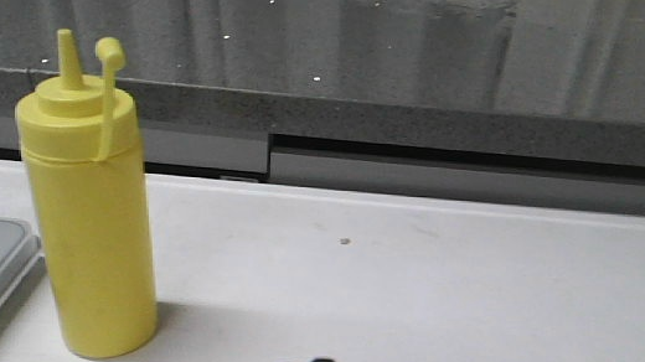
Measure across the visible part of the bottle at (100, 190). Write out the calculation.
True size ≈ 5.9 cm
Opposite edges: (34, 203), (144, 182)
Apparent size = √((144 - 34)² + (203 - 182)²) = 112 px
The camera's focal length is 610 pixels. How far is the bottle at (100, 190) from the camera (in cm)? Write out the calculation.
Depth = focal length × true size / apparent size = 610 × 5.9 / 112 = 32.1 cm
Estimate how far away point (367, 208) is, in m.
0.576
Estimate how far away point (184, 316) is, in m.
0.434
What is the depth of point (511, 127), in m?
0.545
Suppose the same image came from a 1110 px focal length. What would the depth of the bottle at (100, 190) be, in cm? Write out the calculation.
Depth = focal length × true size / apparent size = 1110 × 5.9 / 112 = 58.5 cm
